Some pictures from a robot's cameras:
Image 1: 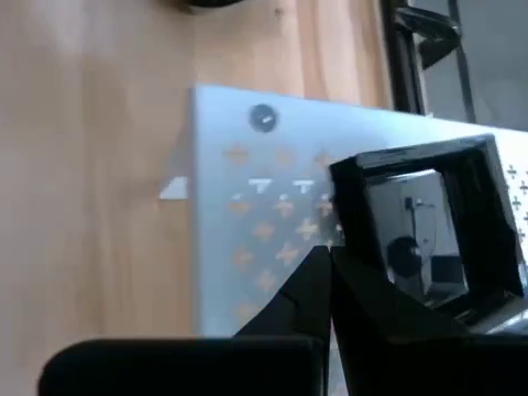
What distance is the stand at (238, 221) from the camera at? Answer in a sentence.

In this image, the depth of the stand at (238, 221) is roughly 11.0 cm.

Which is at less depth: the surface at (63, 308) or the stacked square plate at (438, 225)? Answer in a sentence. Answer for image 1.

Of the two, the surface at (63, 308) and the stacked square plate at (438, 225), the one nearest the camera is the stacked square plate at (438, 225).

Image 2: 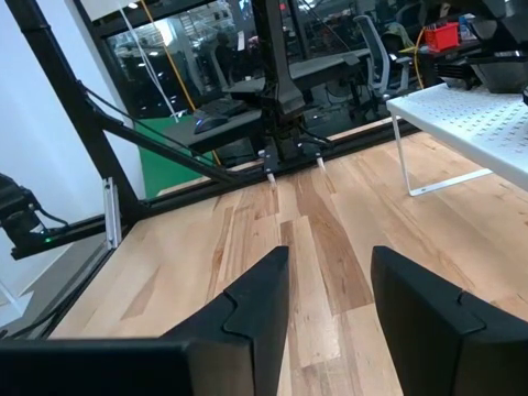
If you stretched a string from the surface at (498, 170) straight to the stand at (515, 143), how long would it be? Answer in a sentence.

The segment joining the surface at (498, 170) and the stand at (515, 143) has a length of 2.5 cm.

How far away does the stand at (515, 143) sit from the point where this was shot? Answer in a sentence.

From the viewpoint of this photo, the stand at (515, 143) is 21.6 cm away.

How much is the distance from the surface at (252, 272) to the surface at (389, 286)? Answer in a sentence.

The surface at (252, 272) and the surface at (389, 286) are 3.4 cm apart.

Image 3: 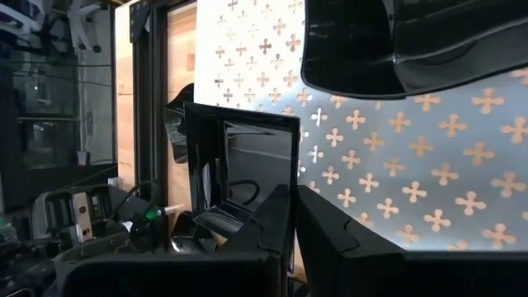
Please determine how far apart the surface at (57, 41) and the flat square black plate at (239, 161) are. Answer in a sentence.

The direct distance between the surface at (57, 41) and the flat square black plate at (239, 161) works out to 411.9 cm.

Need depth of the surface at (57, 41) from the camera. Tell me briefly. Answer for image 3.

The camera depth at the surface at (57, 41) is 313.5 cm.

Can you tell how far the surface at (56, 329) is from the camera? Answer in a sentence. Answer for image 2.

The surface at (56, 329) has a depth from the camera of 50.3 cm.

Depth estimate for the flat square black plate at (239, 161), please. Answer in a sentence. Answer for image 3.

The flat square black plate at (239, 161) is at a depth of 12.5 cm.

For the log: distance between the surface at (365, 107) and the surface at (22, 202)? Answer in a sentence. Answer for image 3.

A string stretched from the surface at (365, 107) to the surface at (22, 202) would measure 94.7 cm.

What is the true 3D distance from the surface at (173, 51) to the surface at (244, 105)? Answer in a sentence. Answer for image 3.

A straight line from the surface at (173, 51) to the surface at (244, 105) would be 32.7 cm long.

